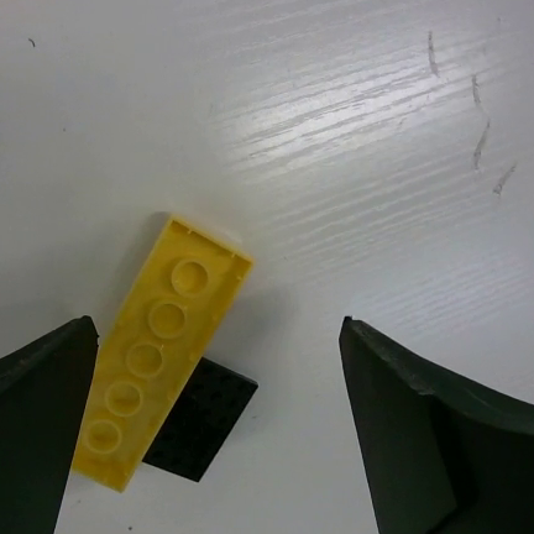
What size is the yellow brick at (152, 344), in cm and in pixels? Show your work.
True size ≈ 9.2 cm
Edges: (81, 473), (212, 238)
Apparent size = sqrt((212 - 81)^2 + (473 - 238)^2) = 269 px
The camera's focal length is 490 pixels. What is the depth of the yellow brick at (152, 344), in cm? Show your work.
Distance from the camera = focal length * true size / apparent size = 490 * 9.2 / 269 = 16.8 cm
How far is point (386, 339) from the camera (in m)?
0.123
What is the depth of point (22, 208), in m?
0.157
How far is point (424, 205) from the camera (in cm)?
18.0
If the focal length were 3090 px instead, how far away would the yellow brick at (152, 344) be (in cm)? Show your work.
Distance from the camera = focal length * true size / apparent size = 3090 * 9.2 / 269 = 105.7 cm
